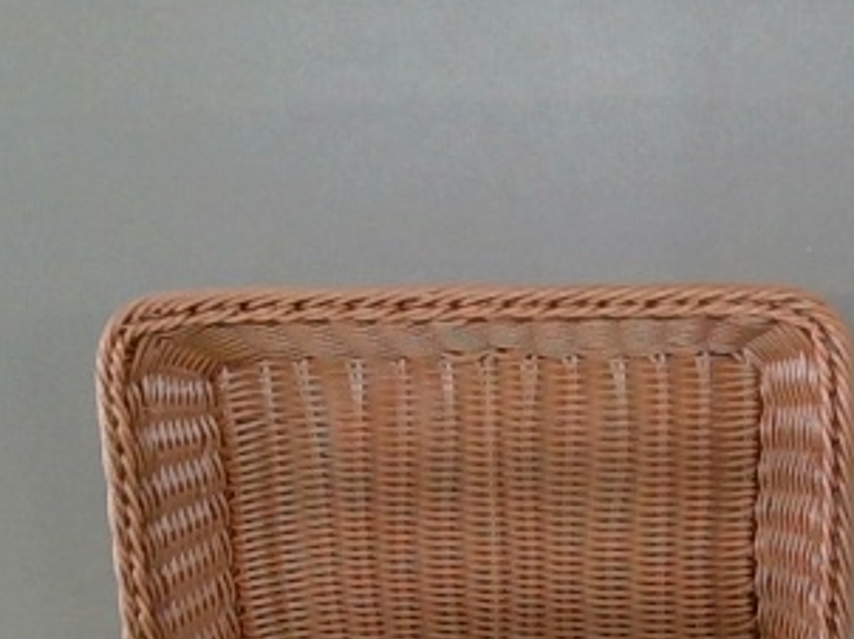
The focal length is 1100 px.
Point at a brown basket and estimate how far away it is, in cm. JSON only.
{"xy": [451, 538], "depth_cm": 56.0}
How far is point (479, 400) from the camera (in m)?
0.544
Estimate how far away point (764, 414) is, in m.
0.542
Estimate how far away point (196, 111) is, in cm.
52.5
